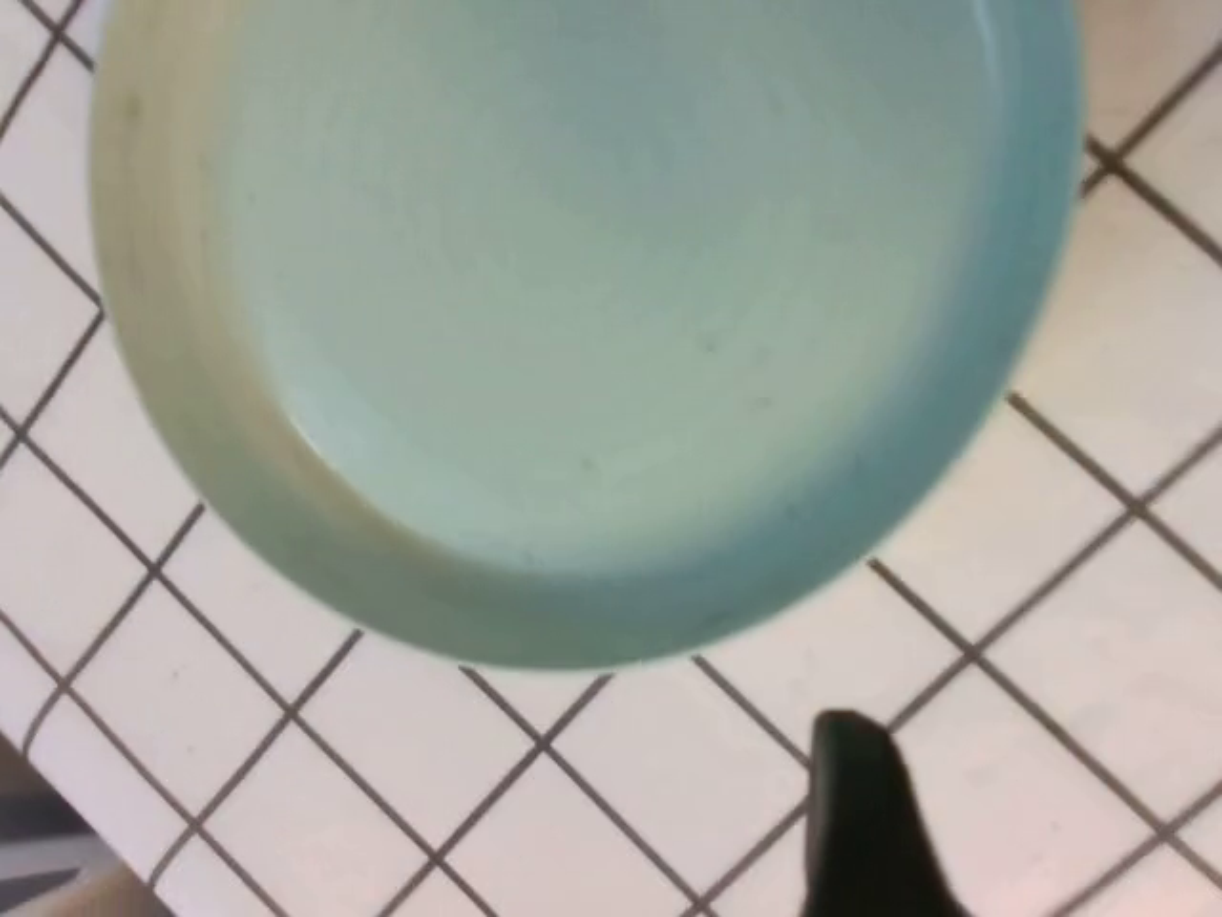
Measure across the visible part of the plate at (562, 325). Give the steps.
Actual span ~ 21.4 cm
Opposite edges: (119, 334), (1028, 334)
Apparent span = 1028 - 119 = 909 px
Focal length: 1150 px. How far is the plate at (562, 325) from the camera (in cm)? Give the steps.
Depth = focal length * actual span / apparent span = 1150 * 21.4 / 909 = 27.1 cm
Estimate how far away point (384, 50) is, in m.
0.286
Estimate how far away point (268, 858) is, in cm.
35.2
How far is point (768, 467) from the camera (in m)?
0.272
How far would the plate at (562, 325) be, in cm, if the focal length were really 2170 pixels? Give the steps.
Depth = focal length * actual span / apparent span = 2170 * 21.4 / 909 = 51.1 cm
